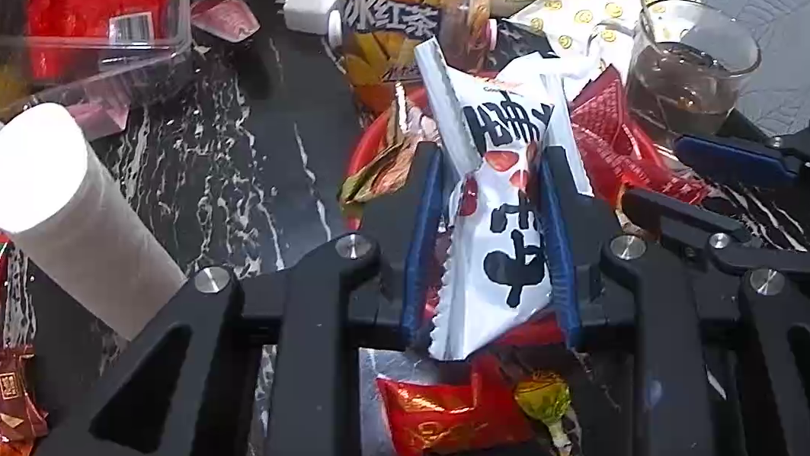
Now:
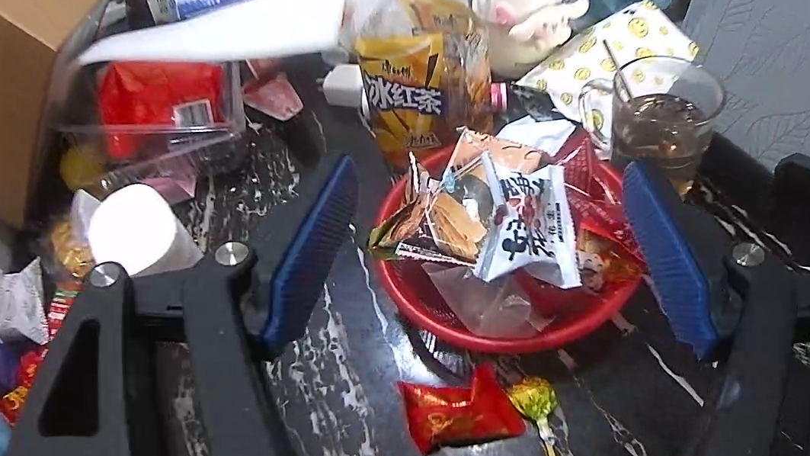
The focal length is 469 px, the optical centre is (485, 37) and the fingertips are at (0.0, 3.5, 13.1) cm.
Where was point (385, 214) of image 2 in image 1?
[360, 161]
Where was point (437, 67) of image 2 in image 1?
out of view
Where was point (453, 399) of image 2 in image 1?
[449, 402]
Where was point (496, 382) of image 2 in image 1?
[500, 379]
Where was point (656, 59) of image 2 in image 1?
[681, 3]
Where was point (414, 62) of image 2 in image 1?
out of view
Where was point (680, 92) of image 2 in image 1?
[700, 44]
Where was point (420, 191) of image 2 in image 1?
[409, 131]
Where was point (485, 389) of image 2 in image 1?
[488, 388]
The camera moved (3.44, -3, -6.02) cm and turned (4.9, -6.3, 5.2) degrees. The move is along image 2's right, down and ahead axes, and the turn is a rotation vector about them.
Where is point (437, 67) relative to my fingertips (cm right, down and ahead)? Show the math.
Match in image 1: out of view, so can't triangulate
Estimated depth ≈ 32.8 cm
Right of the camera = (x − centre x) × depth ÷ focal length = (437 − 485) × 32.8 ÷ 469 = -3.4 cm
Down from the camera = (y − centre y) × depth ÷ focal length = (67 − 37) × 32.8 ÷ 469 = 2.1 cm
Offset = (right, down, depth) − fingertips = (-3.4, 2.1, 32.8) − (0.0, 3.5, 13.1) = (-3.4, -1.4, 19.7) cm
Between the fingers? no
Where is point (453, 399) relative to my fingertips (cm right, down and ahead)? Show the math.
Match in image 1: (449, 402)
Lens distortion: too large to triangulate
Estimated depth ≈ 20.5 cm
Right of the camera ≈ -1.8 cm
Down from the camera ≈ 20.2 cm
Offset = (right, down, depth) − fingertips = (-1.8, 20.2, 20.5) − (0.0, 3.5, 13.1) = (-1.8, 16.7, 7.4) cm
Between the fingers? no
